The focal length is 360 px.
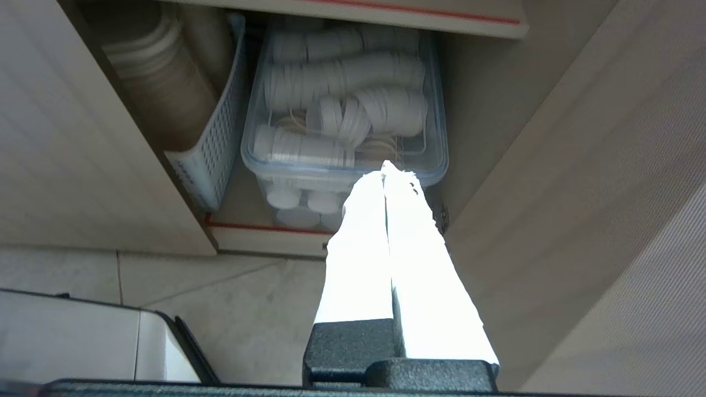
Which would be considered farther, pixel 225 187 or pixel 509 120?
pixel 225 187

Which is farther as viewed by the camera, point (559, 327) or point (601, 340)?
point (559, 327)

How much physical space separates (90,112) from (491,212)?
43.0 cm

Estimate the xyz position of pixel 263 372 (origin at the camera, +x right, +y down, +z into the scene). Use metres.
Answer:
(-0.162, 0.302, 0.616)

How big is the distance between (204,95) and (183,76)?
0.052m

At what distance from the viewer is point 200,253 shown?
25.57 inches

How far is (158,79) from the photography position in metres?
0.470

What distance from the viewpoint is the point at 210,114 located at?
0.568 m

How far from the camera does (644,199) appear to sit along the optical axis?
0.218 meters

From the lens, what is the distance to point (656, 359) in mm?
216

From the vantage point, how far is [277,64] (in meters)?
0.591

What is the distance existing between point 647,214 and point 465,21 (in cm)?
25.3

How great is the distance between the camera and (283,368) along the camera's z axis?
62.3cm

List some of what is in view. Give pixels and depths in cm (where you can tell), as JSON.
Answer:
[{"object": "white perforated basket", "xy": [213, 149], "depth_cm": 57.4}, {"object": "clear plastic bin", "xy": [436, 137]}]

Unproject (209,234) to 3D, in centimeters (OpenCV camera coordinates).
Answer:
(-24.7, 5.8, 59.3)

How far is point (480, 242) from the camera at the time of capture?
44.9 cm

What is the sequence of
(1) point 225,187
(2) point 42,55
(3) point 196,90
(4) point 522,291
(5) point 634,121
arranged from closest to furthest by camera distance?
1. (5) point 634,121
2. (2) point 42,55
3. (4) point 522,291
4. (3) point 196,90
5. (1) point 225,187

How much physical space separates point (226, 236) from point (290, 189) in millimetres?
165
